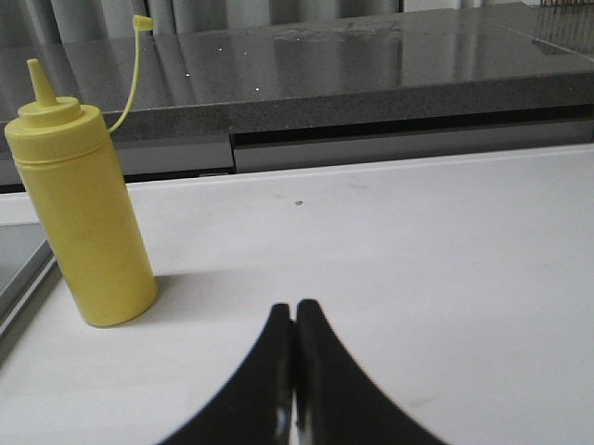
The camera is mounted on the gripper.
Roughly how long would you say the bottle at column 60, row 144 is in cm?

20.1 centimeters

